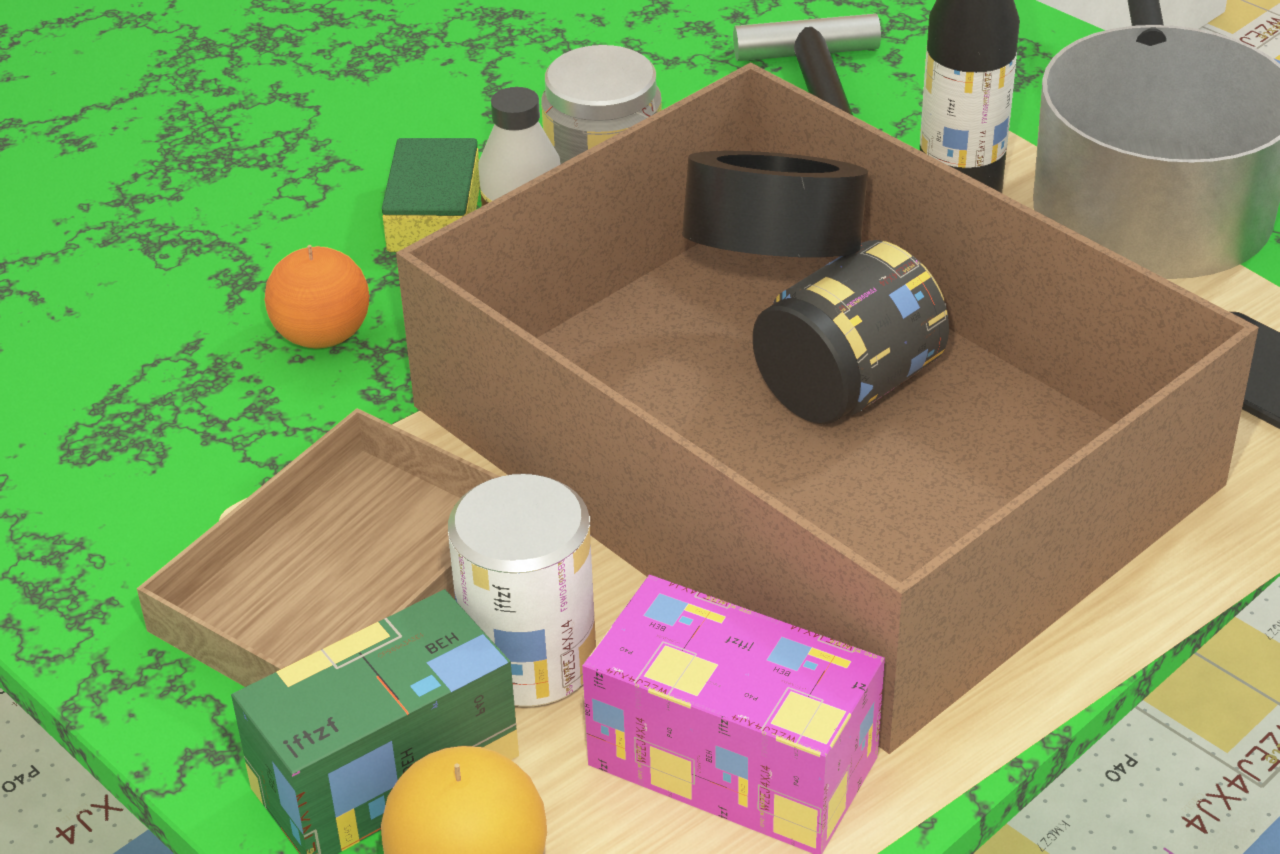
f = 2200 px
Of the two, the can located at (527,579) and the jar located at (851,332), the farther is the jar.
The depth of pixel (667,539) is one hundred twenty-three centimetres.
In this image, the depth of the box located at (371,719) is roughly one hundred nine centimetres.
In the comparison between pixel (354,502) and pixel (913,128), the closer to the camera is pixel (354,502).
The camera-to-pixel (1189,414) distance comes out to one hundred twenty-two centimetres.
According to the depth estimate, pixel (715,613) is one hundred thirteen centimetres from the camera.
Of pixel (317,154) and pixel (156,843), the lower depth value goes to pixel (317,154).
